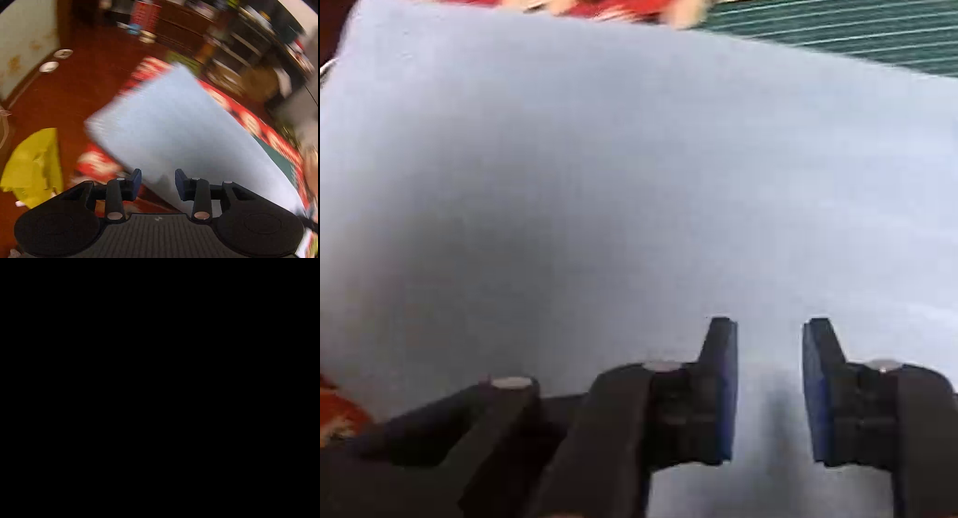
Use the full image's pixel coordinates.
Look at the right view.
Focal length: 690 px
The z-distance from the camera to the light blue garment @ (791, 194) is 28.3cm.
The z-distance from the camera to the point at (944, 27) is 31.5cm.
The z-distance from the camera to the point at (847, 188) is 27.5cm.
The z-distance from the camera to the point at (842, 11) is 34.6cm.
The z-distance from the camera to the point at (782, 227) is 27.7cm.
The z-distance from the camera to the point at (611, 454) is 7.3cm.
